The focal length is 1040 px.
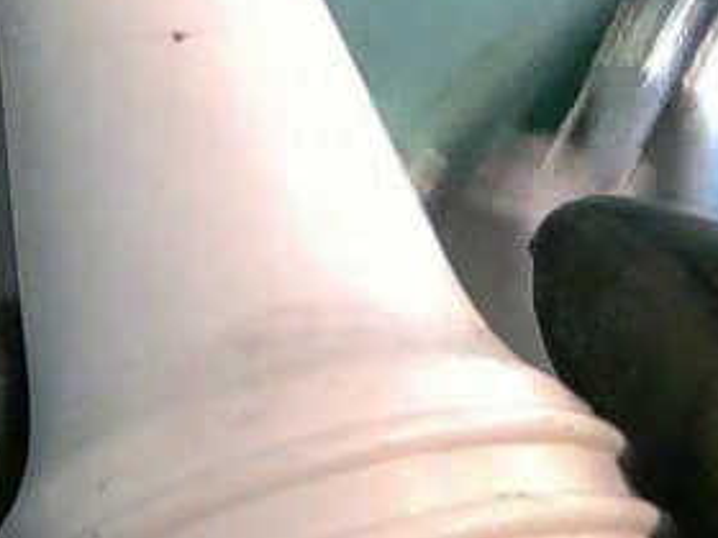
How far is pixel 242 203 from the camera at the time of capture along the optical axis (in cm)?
7.3

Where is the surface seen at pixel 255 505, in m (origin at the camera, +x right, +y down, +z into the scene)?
(-0.006, 0.013, 0.059)

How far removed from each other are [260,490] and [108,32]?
0.04m

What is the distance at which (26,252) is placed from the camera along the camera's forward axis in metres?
0.08

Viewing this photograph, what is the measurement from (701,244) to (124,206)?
41mm

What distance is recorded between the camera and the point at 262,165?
74 millimetres

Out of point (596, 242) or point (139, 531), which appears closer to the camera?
point (139, 531)

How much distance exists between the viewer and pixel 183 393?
65 millimetres

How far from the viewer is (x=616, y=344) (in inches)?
3.18

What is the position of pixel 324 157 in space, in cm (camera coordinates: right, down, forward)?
(-0.3, -0.8, 7.7)

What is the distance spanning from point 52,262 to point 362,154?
2.5 centimetres

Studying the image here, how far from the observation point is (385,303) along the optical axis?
0.228ft

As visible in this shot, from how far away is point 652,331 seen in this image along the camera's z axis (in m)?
0.08

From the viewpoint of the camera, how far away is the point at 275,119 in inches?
3.04

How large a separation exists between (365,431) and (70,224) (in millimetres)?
29

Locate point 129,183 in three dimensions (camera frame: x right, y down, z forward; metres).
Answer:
(-0.017, -0.006, 0.074)

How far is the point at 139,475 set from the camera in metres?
0.06
